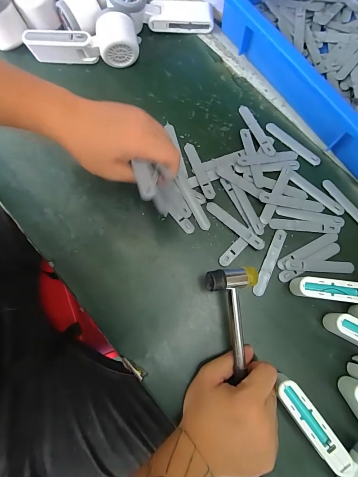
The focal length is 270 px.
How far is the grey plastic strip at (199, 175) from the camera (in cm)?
39.2
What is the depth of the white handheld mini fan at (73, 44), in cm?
42.2
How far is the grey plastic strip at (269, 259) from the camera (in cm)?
36.7
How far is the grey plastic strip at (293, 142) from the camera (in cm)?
41.1
